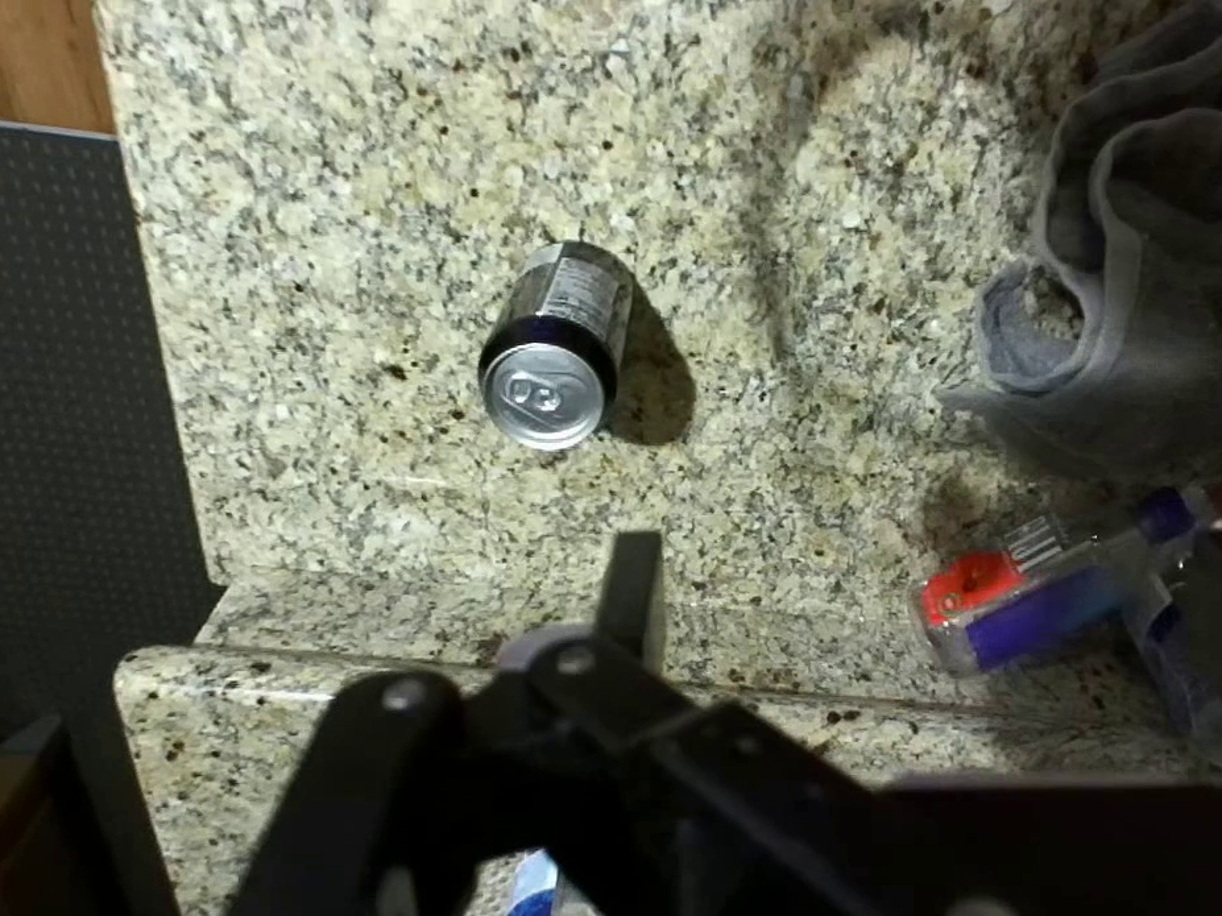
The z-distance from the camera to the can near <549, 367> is 16.8 inches.
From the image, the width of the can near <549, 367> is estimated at 2.3 inches.
